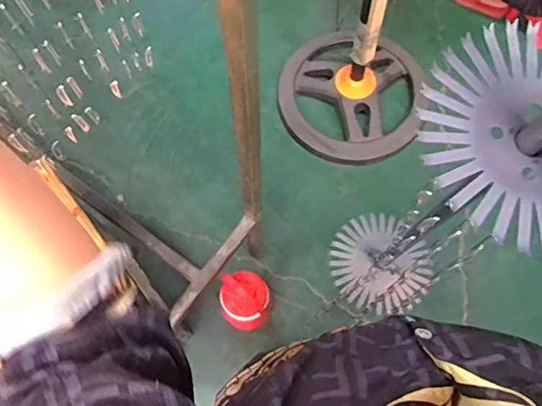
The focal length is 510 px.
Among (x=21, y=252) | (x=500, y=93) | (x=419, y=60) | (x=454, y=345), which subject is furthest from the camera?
(x=419, y=60)

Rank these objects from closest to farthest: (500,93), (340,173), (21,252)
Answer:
(21,252) → (500,93) → (340,173)

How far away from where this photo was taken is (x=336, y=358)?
0.374m

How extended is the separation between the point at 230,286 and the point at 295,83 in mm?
777

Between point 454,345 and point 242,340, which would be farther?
point 242,340

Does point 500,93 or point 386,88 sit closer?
point 500,93

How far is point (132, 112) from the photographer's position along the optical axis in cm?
164.4

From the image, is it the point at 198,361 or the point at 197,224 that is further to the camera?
the point at 197,224

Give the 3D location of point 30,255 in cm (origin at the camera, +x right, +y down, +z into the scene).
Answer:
(-12.9, 2.8, 27.4)

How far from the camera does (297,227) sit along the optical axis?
1560 millimetres

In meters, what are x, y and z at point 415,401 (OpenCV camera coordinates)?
(0.080, 0.110, 0.283)

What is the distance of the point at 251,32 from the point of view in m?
0.549

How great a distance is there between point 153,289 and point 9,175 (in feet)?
3.501

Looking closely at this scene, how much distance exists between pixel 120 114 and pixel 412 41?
40.26 inches

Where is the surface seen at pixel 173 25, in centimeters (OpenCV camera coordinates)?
(-32.4, -59.0, 169.7)

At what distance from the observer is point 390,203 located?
62.21 inches

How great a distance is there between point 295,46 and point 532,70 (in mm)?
1330

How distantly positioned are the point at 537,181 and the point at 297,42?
4.552 feet

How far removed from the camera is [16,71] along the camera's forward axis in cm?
47.9

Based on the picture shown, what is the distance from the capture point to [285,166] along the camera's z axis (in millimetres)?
1607

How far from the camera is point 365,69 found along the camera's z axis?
1612mm

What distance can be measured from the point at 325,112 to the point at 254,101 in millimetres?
1000

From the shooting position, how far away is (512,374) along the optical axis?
1.052 feet
